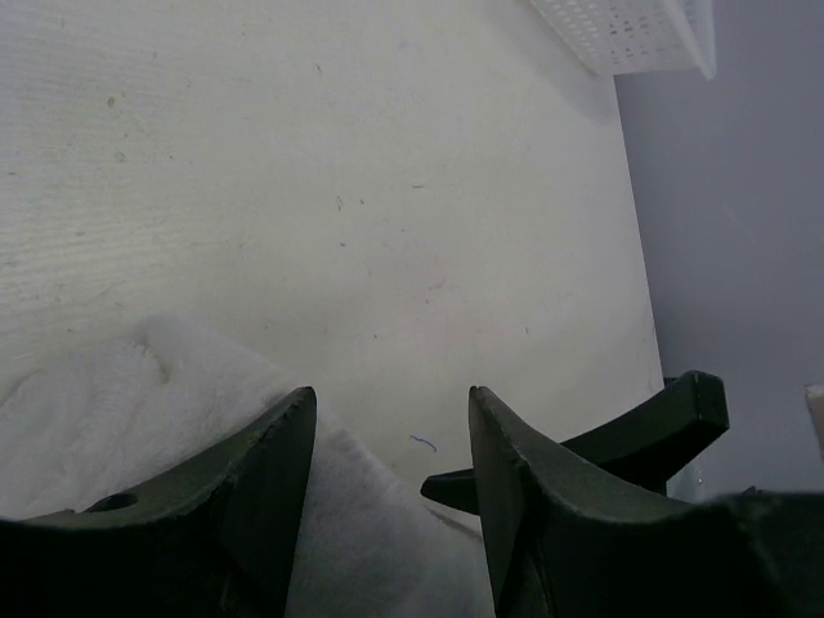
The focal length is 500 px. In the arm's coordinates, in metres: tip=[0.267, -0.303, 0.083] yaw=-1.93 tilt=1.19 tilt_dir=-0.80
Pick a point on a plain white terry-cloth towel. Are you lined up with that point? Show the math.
Plain white terry-cloth towel: at (126, 406)
Where the gripper would land if lowered straight down: (255, 393)
Gap right in the picture ≈ -0.051 m
Gap up in the picture ≈ -0.004 m
Picture right, in the arm's axes = (cos(yaw), sin(yaw)) = (cos(-1.93), sin(-1.93)) = (-0.352, -0.936)
Picture up, in the arm's axes = (-sin(yaw), cos(yaw)) = (0.936, -0.352)
Move = gap right × picture right + gap up × picture up = -0.051 × (-0.352, -0.936) + (-0.004) × (0.936, -0.352) = (0.014, 0.049) m
Goal = tip + move = (0.267, -0.303) + (0.014, 0.049) = (0.281, -0.254) m
Length of the move = √(0.014² + 0.049²) = 0.051 m
Lined up (within 0.02 m)? 0.051 ≥ 0.02, so no
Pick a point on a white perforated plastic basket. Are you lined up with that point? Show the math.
White perforated plastic basket: at (616, 35)
Where the gripper would land if lowered straight down: (255, 393)
Gap right in the picture ≈ 0.295 m
Gap up in the picture ≈ 0.305 m
Picture right, in the arm's axes = (cos(yaw), sin(yaw)) = (cos(-1.93), sin(-1.93)) = (-0.352, -0.936)
Picture up, in the arm's axes = (-sin(yaw), cos(yaw)) = (0.936, -0.352)
Move = gap right × picture right + gap up × picture up = 0.295 × (-0.352, -0.936) + 0.305 × (0.936, -0.352) = (0.182, -0.383) m
Goal = tip + move = (0.267, -0.303) + (0.182, -0.383) = (0.449, -0.686) m
Length of the move = √(0.182² + (-0.383)²) = 0.424 m
Lined up (within 0.02 m)? 0.424 ≥ 0.02, so no
